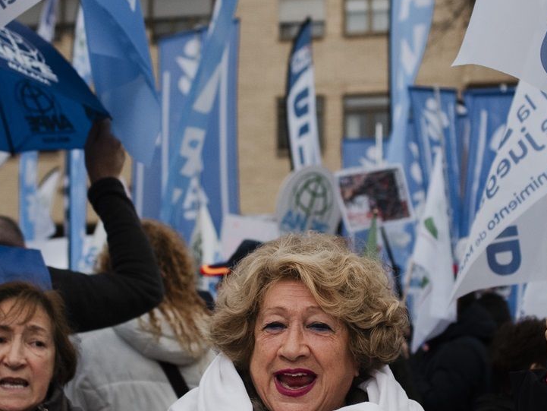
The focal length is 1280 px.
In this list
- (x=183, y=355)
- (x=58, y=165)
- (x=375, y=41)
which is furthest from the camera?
(x=375, y=41)

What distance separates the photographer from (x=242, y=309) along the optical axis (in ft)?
9.57

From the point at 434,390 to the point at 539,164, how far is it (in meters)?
1.35

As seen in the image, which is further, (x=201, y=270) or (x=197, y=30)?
(x=197, y=30)

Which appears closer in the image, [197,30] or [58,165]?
[197,30]

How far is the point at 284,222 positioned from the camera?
7.29 m

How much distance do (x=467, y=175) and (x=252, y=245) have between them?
473 cm

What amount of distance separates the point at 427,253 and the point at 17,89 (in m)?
2.69

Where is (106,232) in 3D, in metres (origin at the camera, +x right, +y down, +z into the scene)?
(-0.48, 0.08, 3.70)

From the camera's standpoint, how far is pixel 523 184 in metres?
4.13

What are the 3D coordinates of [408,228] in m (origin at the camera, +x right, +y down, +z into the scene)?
(0.86, 0.15, 8.12)

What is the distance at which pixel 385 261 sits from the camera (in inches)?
302

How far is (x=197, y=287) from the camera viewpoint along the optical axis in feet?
15.0

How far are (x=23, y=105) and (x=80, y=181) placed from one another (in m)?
3.42

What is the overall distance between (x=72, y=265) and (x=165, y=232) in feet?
9.58

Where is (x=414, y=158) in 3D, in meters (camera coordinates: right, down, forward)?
(1.10, -0.37, 9.90)

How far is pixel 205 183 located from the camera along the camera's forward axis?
9696 mm

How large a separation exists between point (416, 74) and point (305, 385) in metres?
7.71

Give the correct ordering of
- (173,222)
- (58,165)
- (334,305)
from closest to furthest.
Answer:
(334,305) < (173,222) < (58,165)

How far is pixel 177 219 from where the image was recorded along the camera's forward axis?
6.57 meters

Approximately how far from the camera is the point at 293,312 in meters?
2.83

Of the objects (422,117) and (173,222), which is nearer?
(173,222)

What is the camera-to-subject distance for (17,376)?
3158 millimetres
